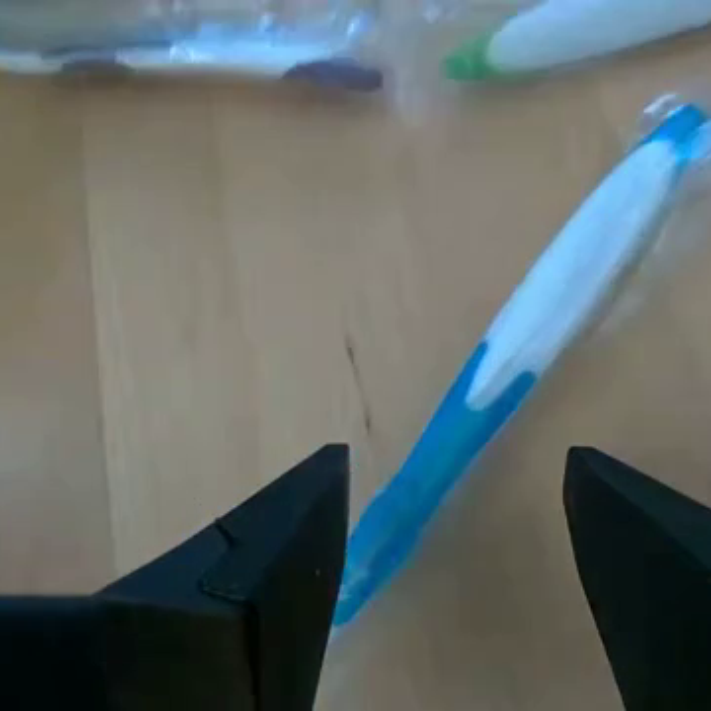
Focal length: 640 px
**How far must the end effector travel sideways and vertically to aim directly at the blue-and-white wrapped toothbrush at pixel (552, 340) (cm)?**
1.8 cm to the right, then 1.9 cm up

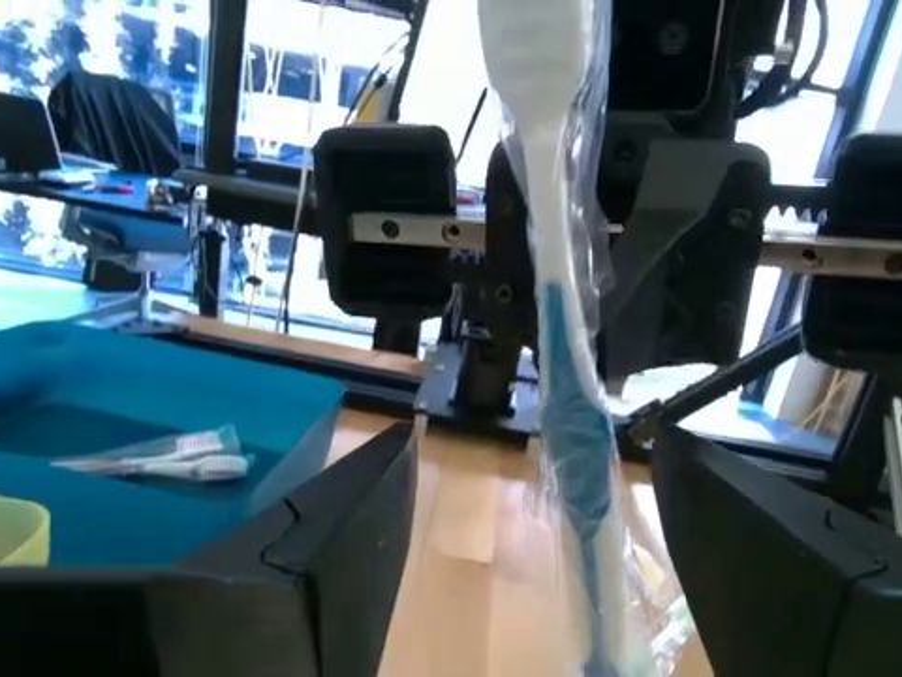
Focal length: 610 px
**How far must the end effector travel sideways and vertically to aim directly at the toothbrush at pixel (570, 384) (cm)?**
0.5 cm to the right, then 1.6 cm up

